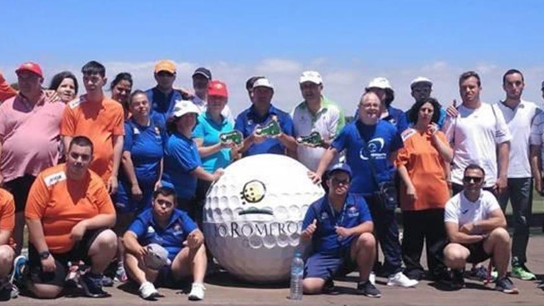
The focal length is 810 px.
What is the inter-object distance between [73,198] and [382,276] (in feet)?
11.9

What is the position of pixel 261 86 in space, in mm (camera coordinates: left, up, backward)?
(112, 738, -8985)

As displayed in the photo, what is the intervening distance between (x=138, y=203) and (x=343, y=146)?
89.8 inches

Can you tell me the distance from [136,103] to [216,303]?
7.98 feet

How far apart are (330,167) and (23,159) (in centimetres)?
321

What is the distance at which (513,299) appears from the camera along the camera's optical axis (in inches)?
315

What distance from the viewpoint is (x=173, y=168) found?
8.65 meters

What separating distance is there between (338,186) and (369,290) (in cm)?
107

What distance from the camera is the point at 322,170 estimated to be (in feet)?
28.4

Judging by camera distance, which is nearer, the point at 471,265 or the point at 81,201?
the point at 81,201

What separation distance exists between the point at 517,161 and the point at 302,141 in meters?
2.59

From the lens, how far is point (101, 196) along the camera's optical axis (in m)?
7.67

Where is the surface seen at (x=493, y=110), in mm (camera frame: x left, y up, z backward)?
(-2544, 494, -9274)

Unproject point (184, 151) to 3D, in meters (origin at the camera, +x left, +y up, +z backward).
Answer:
(0.92, 0.02, -8.47)

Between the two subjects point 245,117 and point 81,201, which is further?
point 245,117

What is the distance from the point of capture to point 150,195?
8.71 meters

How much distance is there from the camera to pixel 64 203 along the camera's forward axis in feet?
24.7

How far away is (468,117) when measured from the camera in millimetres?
9227

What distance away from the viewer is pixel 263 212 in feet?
26.7

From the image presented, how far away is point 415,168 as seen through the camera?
8.98 meters
